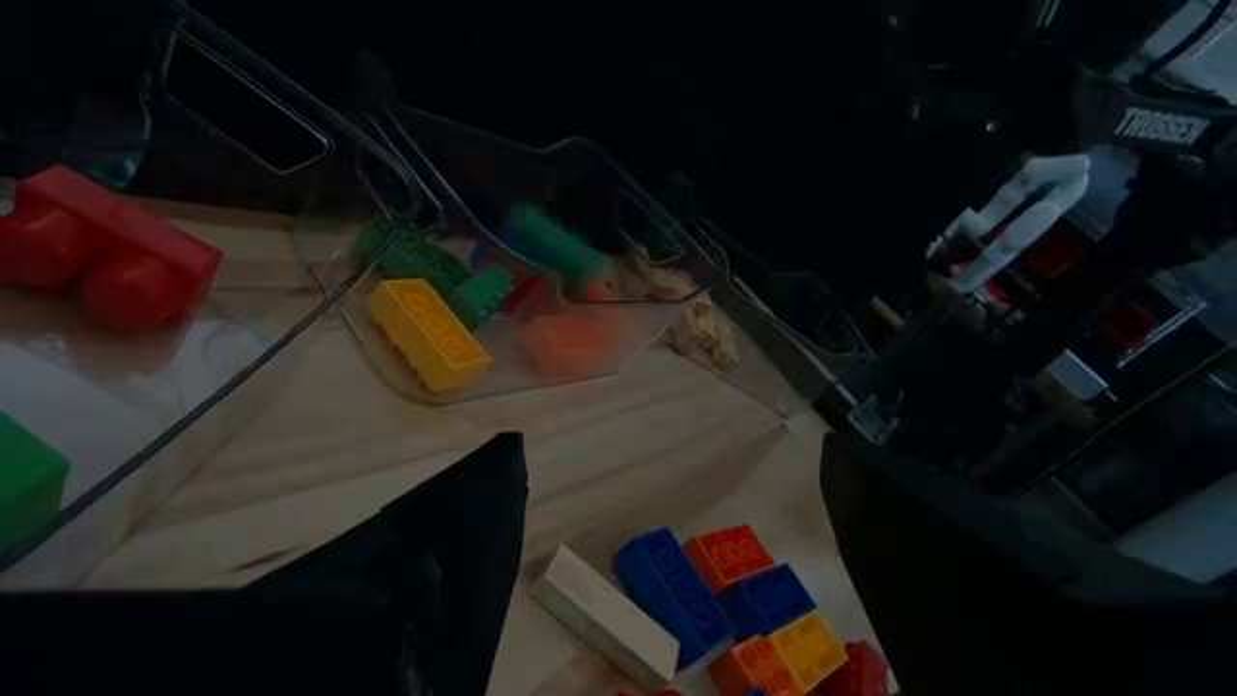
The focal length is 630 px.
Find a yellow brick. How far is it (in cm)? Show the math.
Pixel: (449, 358)
Endpoints: (383, 281), (468, 383)
Size in the image = sqrt((468 - 383)^2 + (383 - 281)^2) = 133 px
True size ≈ 7.2 cm
Depth = focal length * true size / size in the image = 630 * 7.2 / 133 = 34.1 cm
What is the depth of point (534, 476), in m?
0.357
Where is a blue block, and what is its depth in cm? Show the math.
Pixel: (660, 577)
Endpoints: (634, 538), (709, 651)
Size in the image = sqrt((709 - 634)^2 + (651 - 538)^2) = 136 px
True size ≈ 6.7 cm
Depth = focal length * true size / size in the image = 630 * 6.7 / 136 = 31.0 cm
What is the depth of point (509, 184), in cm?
48.4
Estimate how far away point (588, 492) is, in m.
0.379
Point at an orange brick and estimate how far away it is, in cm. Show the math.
Pixel: (727, 553)
Endpoints: (717, 532), (740, 579)
Size in the image = sqrt((740 - 717)^2 + (579 - 532)^2) = 52 px
True size ≈ 3.0 cm
Depth = focal length * true size / size in the image = 630 * 3.0 / 52 = 36.3 cm
